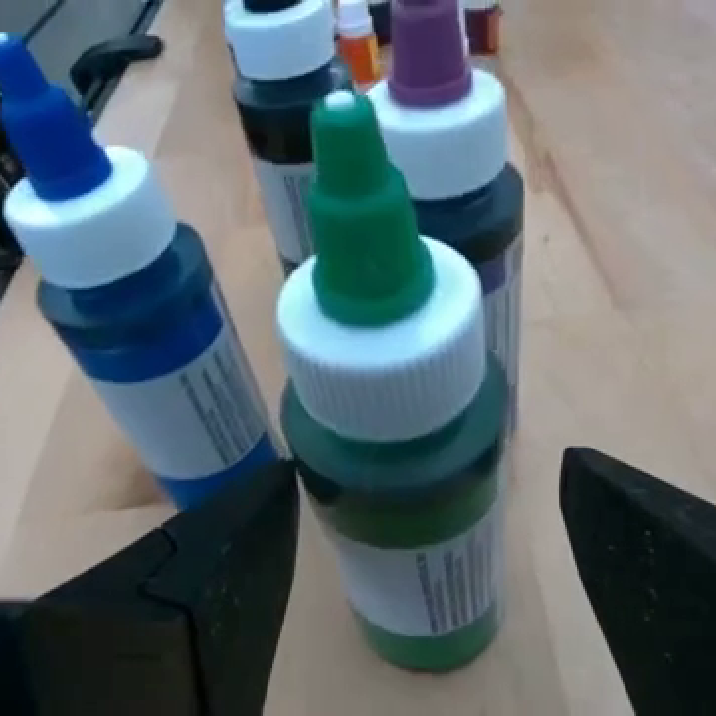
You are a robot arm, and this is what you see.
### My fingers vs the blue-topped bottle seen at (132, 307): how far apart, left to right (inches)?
Left 2.2 in.

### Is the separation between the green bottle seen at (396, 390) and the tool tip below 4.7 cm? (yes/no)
Yes.

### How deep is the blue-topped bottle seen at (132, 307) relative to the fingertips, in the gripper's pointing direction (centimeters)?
2.2 cm.

